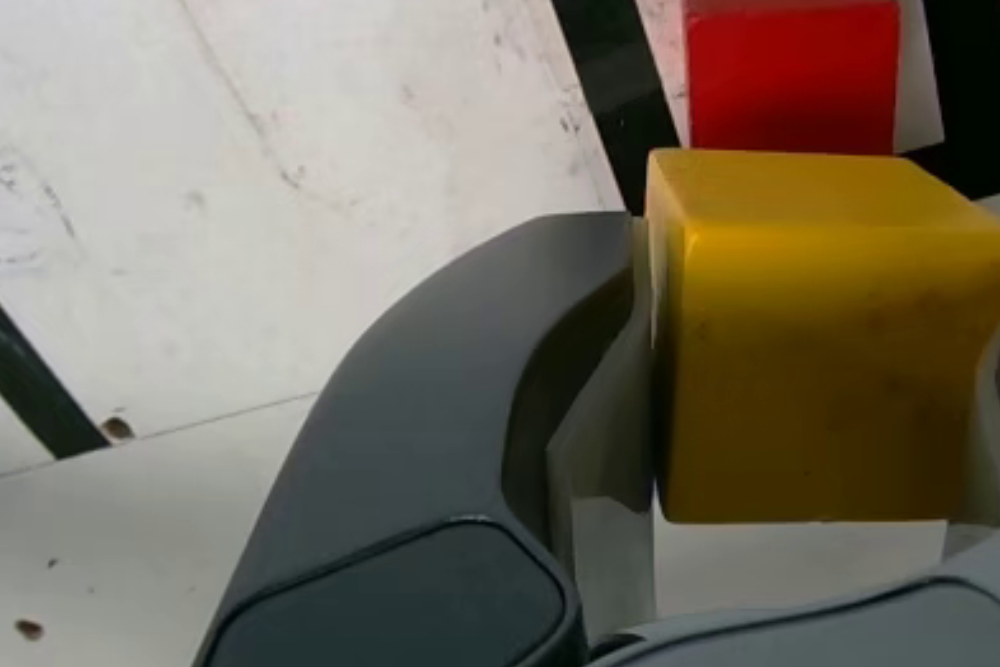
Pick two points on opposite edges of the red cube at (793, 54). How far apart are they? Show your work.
Actual size ~ 4.1 cm
Edge pixels: (683, 54), (896, 54)
Size in pixels = 896 - 683 = 213 px
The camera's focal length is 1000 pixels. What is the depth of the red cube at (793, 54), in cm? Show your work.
Depth = focal length * actual size / size in pixels = 1000 * 4.1 / 213 = 19.2 cm
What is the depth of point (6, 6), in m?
0.22
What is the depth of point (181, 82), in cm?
23.2
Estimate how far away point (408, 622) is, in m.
0.07
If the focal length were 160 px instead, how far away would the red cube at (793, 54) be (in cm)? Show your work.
Depth = focal length * actual size / size in pixels = 160 * 4.1 / 213 = 3.1 cm
